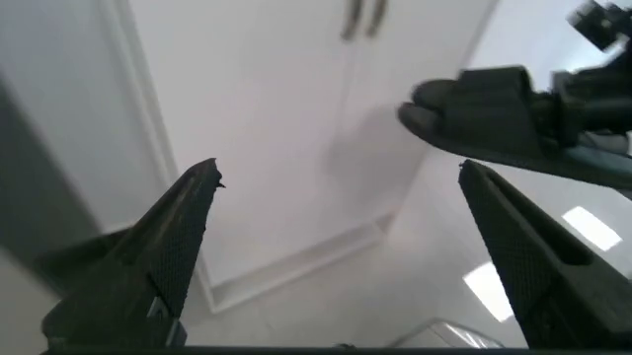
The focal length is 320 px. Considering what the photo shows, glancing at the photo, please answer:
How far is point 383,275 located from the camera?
875mm

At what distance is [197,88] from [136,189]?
467 mm

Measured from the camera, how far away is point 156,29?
0.30m

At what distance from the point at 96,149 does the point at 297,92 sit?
0.44 meters

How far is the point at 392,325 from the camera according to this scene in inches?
31.12

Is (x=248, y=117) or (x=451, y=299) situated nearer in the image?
(x=248, y=117)

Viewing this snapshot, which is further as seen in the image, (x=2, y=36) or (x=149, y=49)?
(x=2, y=36)

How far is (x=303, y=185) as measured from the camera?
1.926 ft

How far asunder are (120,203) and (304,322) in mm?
510

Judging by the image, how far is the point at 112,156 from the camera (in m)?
0.64

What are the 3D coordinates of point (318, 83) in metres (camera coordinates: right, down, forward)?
(0.004, -0.136, 0.444)

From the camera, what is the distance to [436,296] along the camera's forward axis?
0.85m

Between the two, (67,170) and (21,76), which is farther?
(67,170)

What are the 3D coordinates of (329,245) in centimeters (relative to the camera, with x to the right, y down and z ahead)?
(3.8, 17.4, 88.4)

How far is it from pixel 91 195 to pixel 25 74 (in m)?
0.27

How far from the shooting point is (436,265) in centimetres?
91.1

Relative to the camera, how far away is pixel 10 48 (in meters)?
0.46
